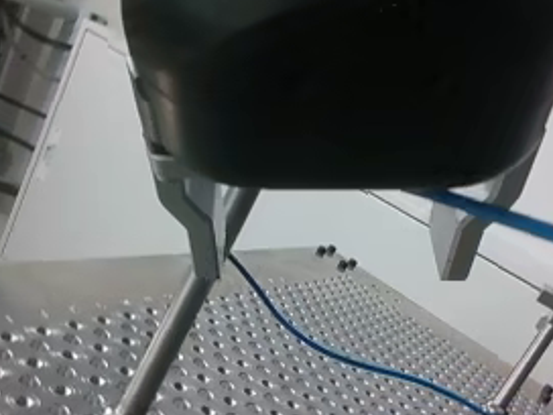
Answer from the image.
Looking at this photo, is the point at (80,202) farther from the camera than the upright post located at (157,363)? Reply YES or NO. YES
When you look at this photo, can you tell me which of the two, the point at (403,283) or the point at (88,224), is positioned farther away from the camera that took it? the point at (88,224)
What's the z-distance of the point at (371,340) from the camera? 0.51 m
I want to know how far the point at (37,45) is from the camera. 1.90 m
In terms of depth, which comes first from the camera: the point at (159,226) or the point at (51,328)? the point at (51,328)
